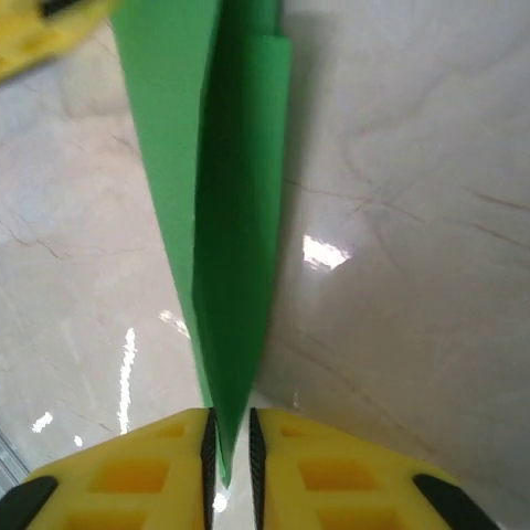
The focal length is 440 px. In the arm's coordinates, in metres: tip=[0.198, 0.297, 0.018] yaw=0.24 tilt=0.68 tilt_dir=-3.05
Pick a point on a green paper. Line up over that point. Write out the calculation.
Green paper: at (204, 61)
Spot straight below the gripper: (241, 422)
Error right in the image ≈ -0.007 m
Error up in the image ≈ 0.072 m
Image right, in the arm's axes = (cos(yaw), sin(yaw)) = (cos(0.24), sin(0.24)) = (0.971, 0.238)
Image up, in the arm's axes = (-sin(yaw), cos(yaw)) = (-0.238, 0.971)
Move = error right · image right + error up · image up = -0.007 · (0.971, 0.238) + 0.072 · (-0.238, 0.971) = (-0.024, 0.068) m
New position = tip + move = (0.198, 0.297) + (-0.024, 0.068) = (0.174, 0.365) m
Distance to move = √((-0.024)² + 0.068²) = 0.072 m
Lined up before moving (within 0.02 m)? 0.072 ≥ 0.02, so no
